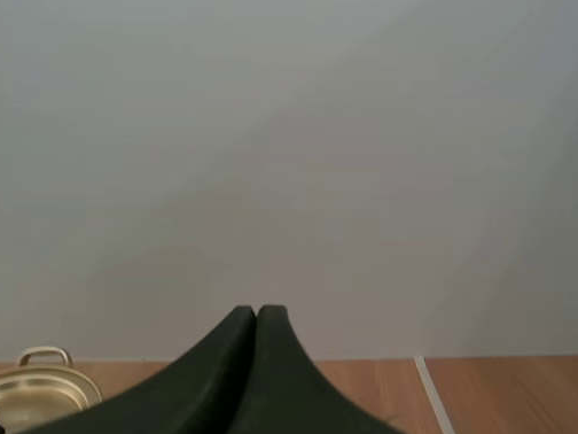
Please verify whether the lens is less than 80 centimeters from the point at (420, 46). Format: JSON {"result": true}
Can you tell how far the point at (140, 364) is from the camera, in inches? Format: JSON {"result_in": 22.6}
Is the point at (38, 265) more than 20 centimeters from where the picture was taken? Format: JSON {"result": true}
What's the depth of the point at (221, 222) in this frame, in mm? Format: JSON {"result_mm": 511}
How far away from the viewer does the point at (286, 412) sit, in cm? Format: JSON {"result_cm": 6.2}
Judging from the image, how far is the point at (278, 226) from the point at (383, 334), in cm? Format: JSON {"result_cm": 19.5}
